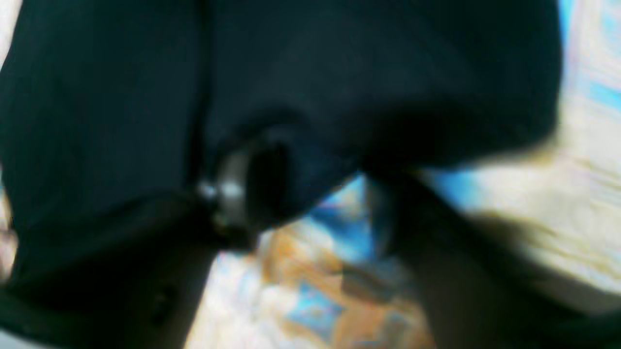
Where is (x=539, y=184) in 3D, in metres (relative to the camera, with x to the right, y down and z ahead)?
(0.079, 0.003, 0.091)

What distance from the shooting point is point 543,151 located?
8.8cm

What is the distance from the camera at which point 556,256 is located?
0.089 meters

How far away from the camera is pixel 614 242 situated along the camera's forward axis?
0.082 metres

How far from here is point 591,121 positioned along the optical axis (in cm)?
8.1

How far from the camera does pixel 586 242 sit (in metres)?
0.085

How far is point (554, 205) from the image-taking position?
0.089 m

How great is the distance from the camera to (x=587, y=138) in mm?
83

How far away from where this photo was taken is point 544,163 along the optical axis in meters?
0.090

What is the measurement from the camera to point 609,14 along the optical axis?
0.075 metres

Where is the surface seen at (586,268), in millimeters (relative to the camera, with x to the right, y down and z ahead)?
(90, 31, 86)

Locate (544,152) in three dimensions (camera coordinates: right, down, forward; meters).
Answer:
(0.078, -0.008, 0.088)

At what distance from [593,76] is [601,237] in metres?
0.051
